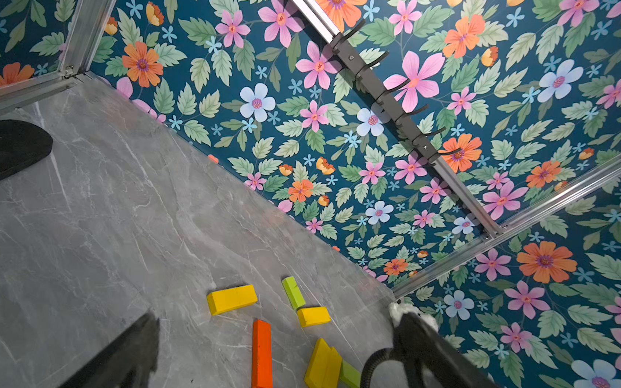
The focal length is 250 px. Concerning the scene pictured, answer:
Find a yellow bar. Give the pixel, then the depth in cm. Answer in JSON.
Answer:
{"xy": [232, 298], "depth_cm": 40.1}

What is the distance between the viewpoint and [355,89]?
1.963 feet

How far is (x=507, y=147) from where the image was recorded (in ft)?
2.33

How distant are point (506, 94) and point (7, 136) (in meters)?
0.92

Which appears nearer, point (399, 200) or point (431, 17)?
point (431, 17)

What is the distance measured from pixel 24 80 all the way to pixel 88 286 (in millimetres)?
421

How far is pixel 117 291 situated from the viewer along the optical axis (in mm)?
291

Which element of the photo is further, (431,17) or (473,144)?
(473,144)

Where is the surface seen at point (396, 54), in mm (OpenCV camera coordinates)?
(185, -287, 555)

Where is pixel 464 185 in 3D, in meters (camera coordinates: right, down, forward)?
(0.425, -0.025, 0.743)

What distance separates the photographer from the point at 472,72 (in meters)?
0.59

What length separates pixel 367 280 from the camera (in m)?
0.89

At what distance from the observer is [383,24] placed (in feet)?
1.70

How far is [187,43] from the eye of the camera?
49.6 centimetres

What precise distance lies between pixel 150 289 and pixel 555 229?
3.373 ft

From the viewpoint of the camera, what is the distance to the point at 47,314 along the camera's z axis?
9.07 inches

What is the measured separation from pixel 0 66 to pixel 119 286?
1.313 feet

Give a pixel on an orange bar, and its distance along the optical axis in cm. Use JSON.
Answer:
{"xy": [262, 356], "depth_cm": 38.5}

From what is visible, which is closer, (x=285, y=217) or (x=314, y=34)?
(x=314, y=34)
